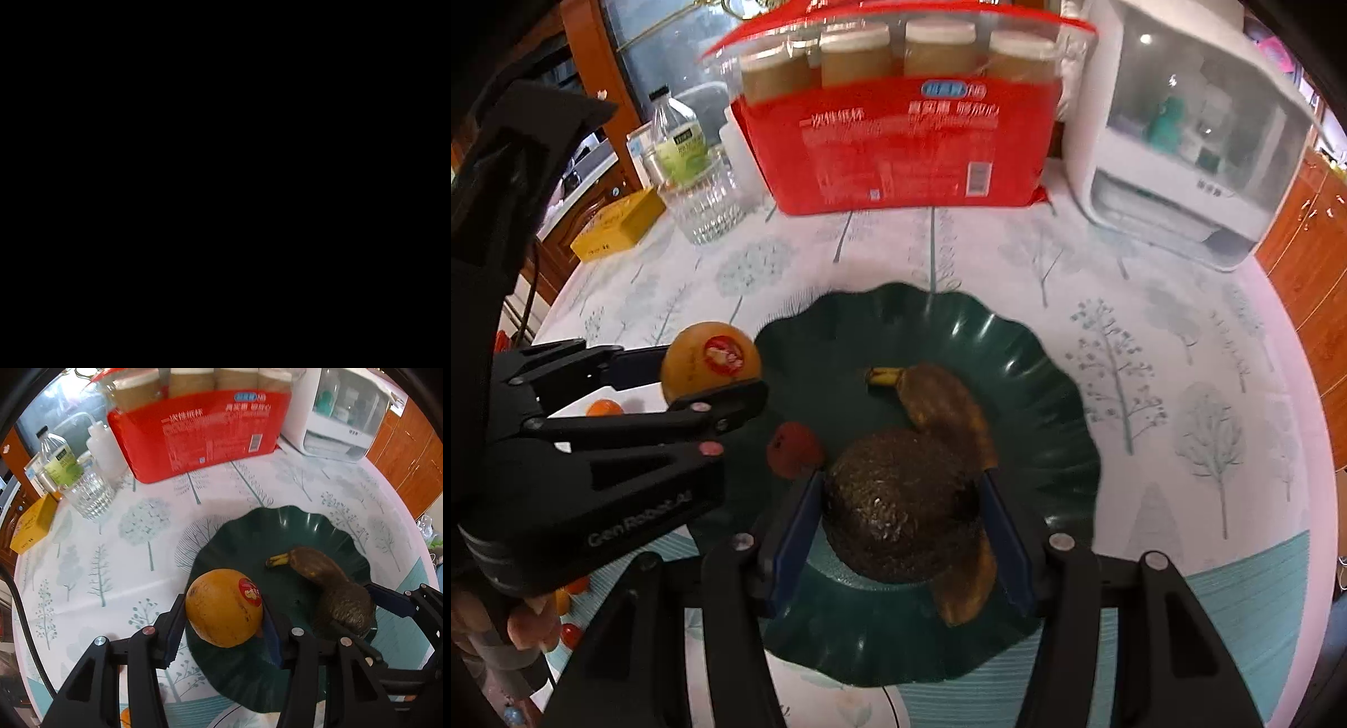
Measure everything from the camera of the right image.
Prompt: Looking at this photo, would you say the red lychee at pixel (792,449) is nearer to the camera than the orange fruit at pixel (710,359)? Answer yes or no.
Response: no

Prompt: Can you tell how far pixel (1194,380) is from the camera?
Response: 20.4 cm

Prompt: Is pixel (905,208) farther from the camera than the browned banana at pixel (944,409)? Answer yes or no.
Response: yes

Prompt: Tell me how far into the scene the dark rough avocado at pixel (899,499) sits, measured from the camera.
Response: 10.4 cm

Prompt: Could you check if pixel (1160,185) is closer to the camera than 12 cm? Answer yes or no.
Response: no

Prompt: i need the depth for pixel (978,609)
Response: 13.5 cm

